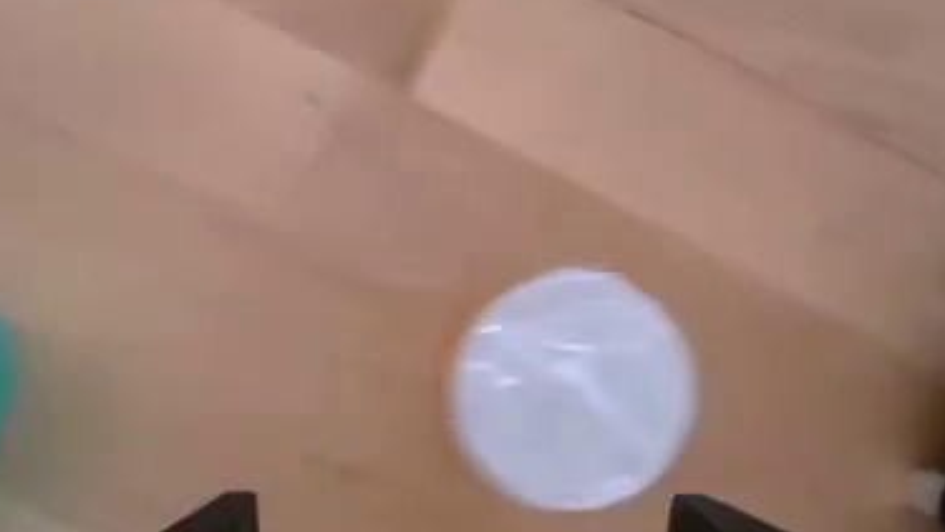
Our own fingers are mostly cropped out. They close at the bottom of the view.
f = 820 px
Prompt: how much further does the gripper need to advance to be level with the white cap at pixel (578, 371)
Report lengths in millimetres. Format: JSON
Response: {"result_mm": 52}

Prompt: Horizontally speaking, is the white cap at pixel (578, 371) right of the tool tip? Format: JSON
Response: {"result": true}

